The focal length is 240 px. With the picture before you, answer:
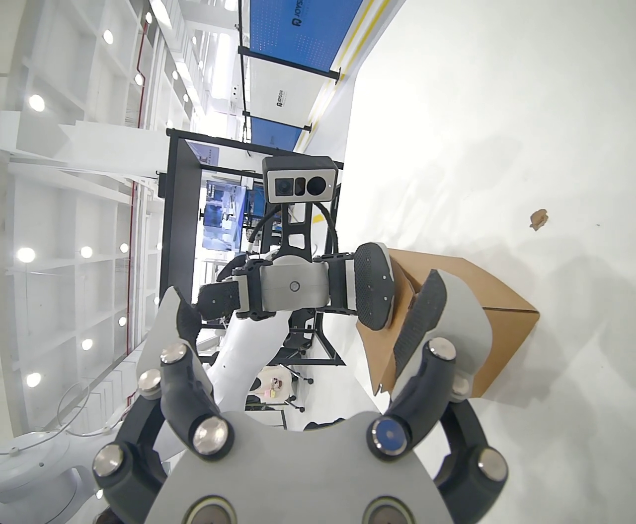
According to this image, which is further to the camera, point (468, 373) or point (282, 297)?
point (282, 297)

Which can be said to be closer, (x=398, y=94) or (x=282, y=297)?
(x=282, y=297)

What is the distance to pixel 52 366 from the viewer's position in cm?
304.2

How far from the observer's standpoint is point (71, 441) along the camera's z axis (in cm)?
33.3

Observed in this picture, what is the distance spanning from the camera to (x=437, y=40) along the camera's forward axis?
0.271 m

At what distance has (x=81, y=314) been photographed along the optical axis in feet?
11.449

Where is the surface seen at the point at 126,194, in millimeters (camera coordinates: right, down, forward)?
(-3259, -1174, 4118)

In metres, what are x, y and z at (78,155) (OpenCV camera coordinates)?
(-2.738, -1.247, 2.640)

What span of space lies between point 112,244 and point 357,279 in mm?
5198

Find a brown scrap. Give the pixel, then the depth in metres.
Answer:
[537,218], 0.157 metres

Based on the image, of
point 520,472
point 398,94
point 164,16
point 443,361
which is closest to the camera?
point 443,361

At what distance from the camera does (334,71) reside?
2408 mm

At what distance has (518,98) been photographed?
174mm

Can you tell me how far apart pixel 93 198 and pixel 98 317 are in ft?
6.268

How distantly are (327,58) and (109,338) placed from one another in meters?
5.287

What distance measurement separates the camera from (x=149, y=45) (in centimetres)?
391.4

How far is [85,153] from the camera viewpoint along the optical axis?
8.705 ft

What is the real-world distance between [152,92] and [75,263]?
10.306ft
